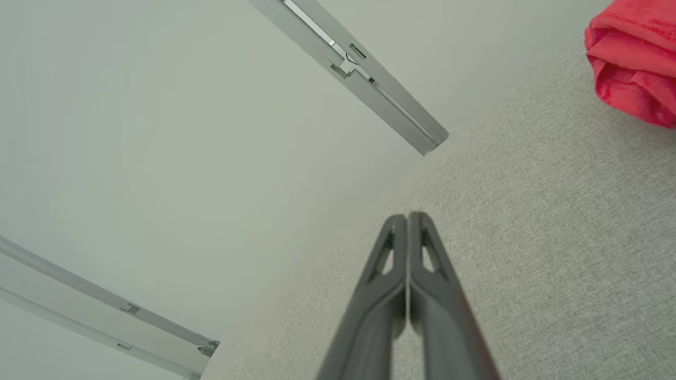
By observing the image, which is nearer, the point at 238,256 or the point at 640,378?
the point at 640,378

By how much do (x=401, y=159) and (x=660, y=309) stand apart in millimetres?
670

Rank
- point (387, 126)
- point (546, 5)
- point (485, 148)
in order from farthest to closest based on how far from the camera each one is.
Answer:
point (387, 126) → point (546, 5) → point (485, 148)

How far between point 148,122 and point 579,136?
0.836 metres

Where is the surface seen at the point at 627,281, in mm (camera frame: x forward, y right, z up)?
(176, 149, -47)

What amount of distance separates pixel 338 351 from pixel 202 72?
79.8cm

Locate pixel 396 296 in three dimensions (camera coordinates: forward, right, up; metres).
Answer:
(0.078, 0.012, -0.022)

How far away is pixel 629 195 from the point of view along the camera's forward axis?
0.662 feet

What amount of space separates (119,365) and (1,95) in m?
0.761

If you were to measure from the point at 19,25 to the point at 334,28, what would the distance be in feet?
1.967

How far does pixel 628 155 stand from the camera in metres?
0.217

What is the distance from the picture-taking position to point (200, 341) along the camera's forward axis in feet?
4.321

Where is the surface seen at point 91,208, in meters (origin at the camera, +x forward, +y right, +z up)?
(1.032, -0.609, -0.046)

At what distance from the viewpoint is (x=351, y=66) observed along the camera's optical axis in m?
0.723

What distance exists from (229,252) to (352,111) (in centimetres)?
53.4

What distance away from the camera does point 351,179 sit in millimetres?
868

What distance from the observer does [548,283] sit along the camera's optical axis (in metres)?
0.213

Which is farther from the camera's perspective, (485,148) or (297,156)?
(297,156)

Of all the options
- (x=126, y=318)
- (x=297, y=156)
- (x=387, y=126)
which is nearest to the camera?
(x=387, y=126)

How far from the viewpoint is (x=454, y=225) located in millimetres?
322

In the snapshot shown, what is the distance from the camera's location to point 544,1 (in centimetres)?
59.9

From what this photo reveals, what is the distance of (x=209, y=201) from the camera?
964 mm

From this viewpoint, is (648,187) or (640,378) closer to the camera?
(640,378)
